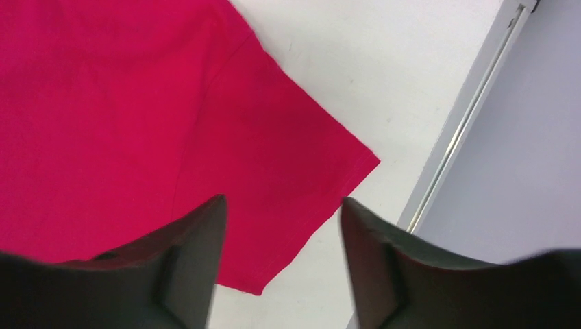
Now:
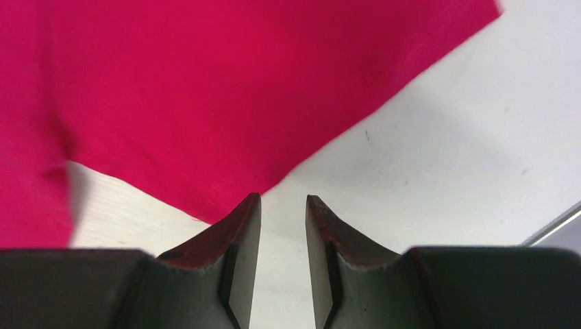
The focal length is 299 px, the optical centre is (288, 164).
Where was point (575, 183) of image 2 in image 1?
[427, 119]
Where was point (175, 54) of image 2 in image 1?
[123, 101]
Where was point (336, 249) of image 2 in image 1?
on the gripper
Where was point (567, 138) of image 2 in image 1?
[400, 89]
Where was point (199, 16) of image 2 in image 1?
[132, 75]
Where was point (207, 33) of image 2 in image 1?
[139, 83]
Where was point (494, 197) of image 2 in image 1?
[377, 144]
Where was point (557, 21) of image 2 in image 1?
[347, 24]
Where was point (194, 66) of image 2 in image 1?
[137, 105]
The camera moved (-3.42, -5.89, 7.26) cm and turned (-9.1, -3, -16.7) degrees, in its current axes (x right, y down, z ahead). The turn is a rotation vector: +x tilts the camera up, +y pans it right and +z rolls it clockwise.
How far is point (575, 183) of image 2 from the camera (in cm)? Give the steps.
In image 1: (427, 119)
Lens distortion: small
With the camera's turn undone = (427, 119) rotated by (9.1, 3, 16.7) degrees = (465, 115)
Shift in x = 465 - 575 = -110 px
Pixels from centre = 465 - 288 = 177 px
Depth = (focal length * move right - pixels from centre * move ahead) / shift = (299 * (-3.42) - 177 * 7.26) / (-110) = (-1022.58 - 1285.02) / (-110) = -2307.6 / (-110) = 21.0 cm
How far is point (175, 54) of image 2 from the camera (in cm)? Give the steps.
In image 1: (123, 101)
Lens distortion: small
With the camera's turn undone = (123, 101) rotated by (9.1, 3, 16.7) degrees = (166, 7)
Shift in y = 7 - 54 = -47 px
Pixels from centre = 7 - 164 = -157 px
Depth = (focal length * move down - pixels from centre * move ahead) / shift = (299 * (-5.89) - (-157) * 7.26) / (-47) = (-1761.11 - (-1139.82)) / (-47) = -621.29 / (-47) = 13.2 cm
